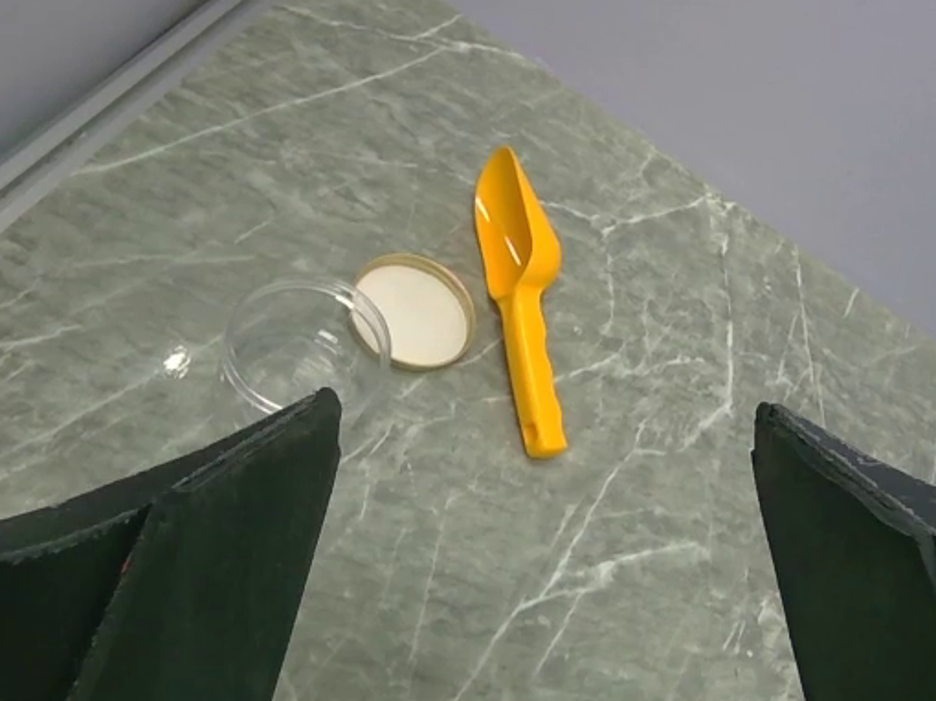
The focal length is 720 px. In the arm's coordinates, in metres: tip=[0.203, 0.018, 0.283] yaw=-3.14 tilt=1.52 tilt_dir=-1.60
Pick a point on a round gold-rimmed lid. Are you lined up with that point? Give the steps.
Round gold-rimmed lid: at (423, 301)
Spot straight below the gripper: (265, 655)
Error right in the image: about 0.043 m
Error up in the image: about 0.228 m
Image right, in the arm's axes = (cos(yaw), sin(yaw)) = (cos(-3.14), sin(-3.14)) = (-1.000, -0.002)
Image up, in the arm's axes = (-sin(yaw), cos(yaw)) = (0.002, -1.000)
Move = error right * image right + error up * image up = 0.043 * (-1.000, -0.002) + 0.228 * (0.002, -1.000) = (-0.043, -0.228) m
New position = tip + move = (0.203, 0.018) + (-0.043, -0.228) = (0.160, -0.210) m
Length of the move = sqrt((-0.043)^2 + (-0.228)^2) = 0.232 m
Lined up (within 0.02 m)? 0.232 >= 0.02, so no
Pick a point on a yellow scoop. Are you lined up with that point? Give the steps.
Yellow scoop: at (516, 237)
Spot straight below the gripper: (265, 655)
Error right in the image: about 0.092 m
Error up in the image: about 0.283 m
Image right, in the arm's axes = (cos(yaw), sin(yaw)) = (cos(-3.14), sin(-3.14)) = (-1.000, -0.002)
Image up, in the arm's axes = (-sin(yaw), cos(yaw)) = (0.002, -1.000)
Move = error right * image right + error up * image up = 0.092 * (-1.000, -0.002) + 0.283 * (0.002, -1.000) = (-0.091, -0.283) m
New position = tip + move = (0.203, 0.018) + (-0.091, -0.283) = (0.112, -0.265) m
Length of the move = sqrt((-0.091)^2 + (-0.283)^2) = 0.297 m
Lined up (within 0.02 m)? 0.297 >= 0.02, so no
